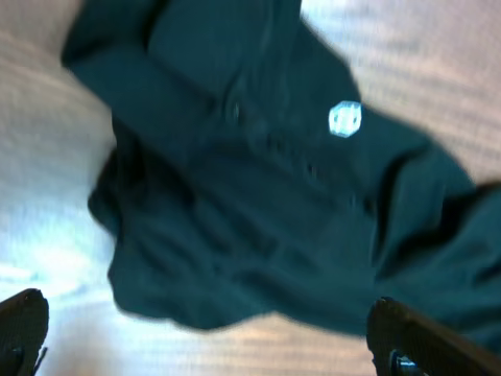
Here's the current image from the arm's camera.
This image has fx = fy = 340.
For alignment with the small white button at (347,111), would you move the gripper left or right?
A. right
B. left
A
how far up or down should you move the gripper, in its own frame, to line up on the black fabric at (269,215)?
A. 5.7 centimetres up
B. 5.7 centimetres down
B
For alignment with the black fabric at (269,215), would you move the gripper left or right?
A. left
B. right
B
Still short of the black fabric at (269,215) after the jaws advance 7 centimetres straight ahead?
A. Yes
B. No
A
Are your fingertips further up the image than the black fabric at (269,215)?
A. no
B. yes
A
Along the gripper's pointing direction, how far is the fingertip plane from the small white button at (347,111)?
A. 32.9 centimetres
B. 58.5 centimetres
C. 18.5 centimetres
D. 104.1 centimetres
C
